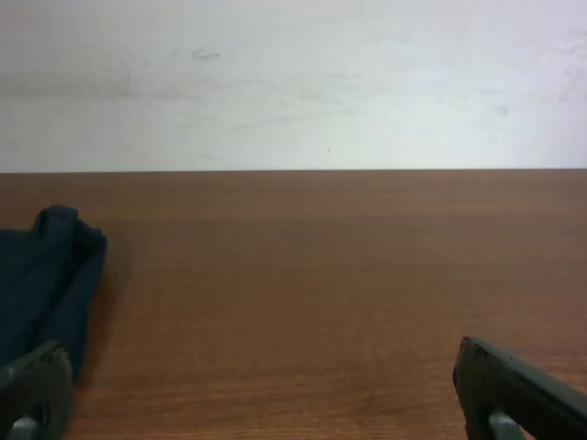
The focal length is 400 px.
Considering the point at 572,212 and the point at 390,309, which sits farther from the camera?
the point at 572,212

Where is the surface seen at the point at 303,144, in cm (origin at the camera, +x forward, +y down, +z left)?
(61.5, -11.6, -1.5)

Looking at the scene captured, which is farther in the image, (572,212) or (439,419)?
(572,212)

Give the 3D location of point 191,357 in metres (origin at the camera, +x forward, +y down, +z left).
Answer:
(0.304, 0.107, 0.080)

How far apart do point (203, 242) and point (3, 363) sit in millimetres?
231

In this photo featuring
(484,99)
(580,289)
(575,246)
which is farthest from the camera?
(484,99)

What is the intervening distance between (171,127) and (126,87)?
0.268 ft

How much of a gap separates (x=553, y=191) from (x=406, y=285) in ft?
1.186

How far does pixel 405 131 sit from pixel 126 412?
53.4cm

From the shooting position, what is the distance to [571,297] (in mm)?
397

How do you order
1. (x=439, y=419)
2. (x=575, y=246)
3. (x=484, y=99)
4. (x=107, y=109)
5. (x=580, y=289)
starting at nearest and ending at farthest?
(x=439, y=419), (x=580, y=289), (x=575, y=246), (x=107, y=109), (x=484, y=99)

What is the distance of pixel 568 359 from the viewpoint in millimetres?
327

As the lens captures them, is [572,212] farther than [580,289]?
Yes

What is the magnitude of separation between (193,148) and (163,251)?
8.82 inches

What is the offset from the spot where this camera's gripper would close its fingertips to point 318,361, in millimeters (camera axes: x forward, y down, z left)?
(214, 76, -26)

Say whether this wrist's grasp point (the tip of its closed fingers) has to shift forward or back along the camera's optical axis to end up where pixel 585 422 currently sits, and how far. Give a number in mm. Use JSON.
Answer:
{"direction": "back", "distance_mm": 34}

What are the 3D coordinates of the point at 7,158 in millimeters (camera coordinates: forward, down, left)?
(569, -94, 432)

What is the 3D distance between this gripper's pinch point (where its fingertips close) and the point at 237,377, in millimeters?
216

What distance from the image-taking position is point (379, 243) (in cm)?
46.0

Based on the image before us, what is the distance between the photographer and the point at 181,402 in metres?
0.269

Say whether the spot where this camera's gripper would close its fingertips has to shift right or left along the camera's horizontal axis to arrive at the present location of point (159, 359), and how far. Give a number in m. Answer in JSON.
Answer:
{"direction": "left", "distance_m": 0.096}

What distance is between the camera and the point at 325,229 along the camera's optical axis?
484 millimetres

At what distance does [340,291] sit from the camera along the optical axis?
0.385 metres

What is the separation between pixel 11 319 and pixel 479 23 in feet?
2.101

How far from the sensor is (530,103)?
0.628 meters

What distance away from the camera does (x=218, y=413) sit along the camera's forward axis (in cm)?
26.5

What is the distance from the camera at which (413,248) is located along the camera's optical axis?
45.7cm
